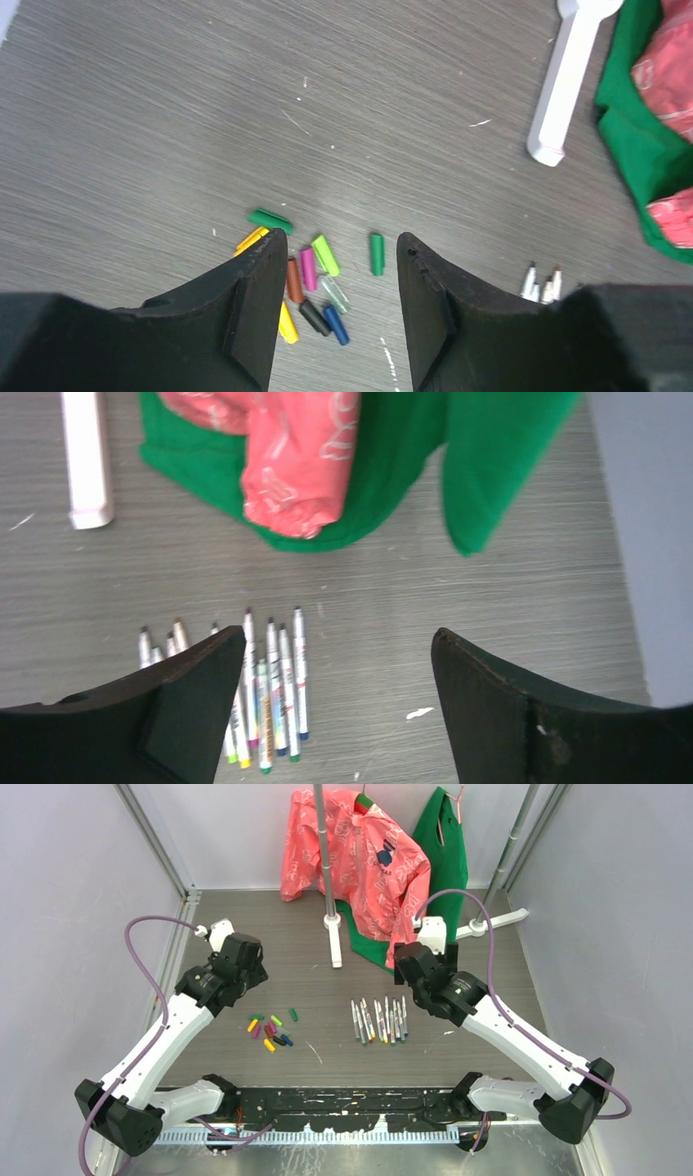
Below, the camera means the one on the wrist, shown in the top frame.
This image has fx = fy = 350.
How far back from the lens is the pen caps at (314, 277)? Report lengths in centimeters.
Approximately 34.1 centimeters
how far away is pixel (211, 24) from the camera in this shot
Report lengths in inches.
Approximately 12.7 inches
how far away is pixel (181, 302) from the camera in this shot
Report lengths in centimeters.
Approximately 7.6 centimeters
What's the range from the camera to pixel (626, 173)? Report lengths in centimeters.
Approximately 38.8 centimeters
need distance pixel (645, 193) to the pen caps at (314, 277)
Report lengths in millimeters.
Approximately 382 millimeters
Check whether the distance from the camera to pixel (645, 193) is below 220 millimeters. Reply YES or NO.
NO
